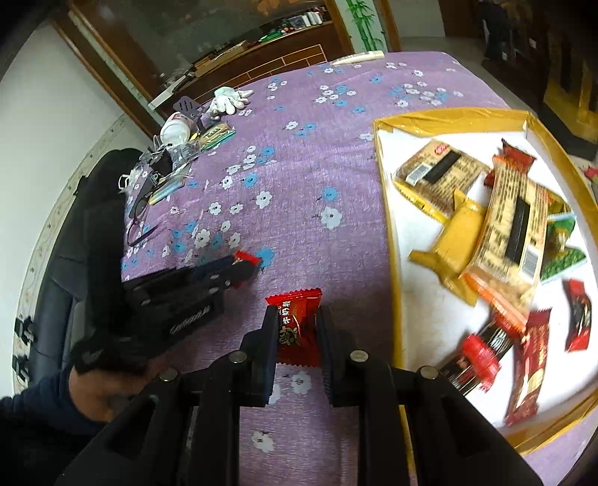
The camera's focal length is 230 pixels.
1. What distance separates the point at (190, 147) from the camera?
[A] 42.1cm
[B] 90.0cm
A
2. What is the distance between the camera and the point at (166, 381)?
[A] 6.1cm
[B] 8.9cm
[C] 4.2cm
A
3. Where along the depth axis is the point at (377, 368), counting from the camera?
[A] 3.8cm
[B] 13.1cm
[C] 7.1cm
[D] 2.1cm
C
4. In terms of depth, which comes first from the camera: the point at (164, 151) or the point at (420, 102)?
[A] the point at (164, 151)
[B] the point at (420, 102)
B
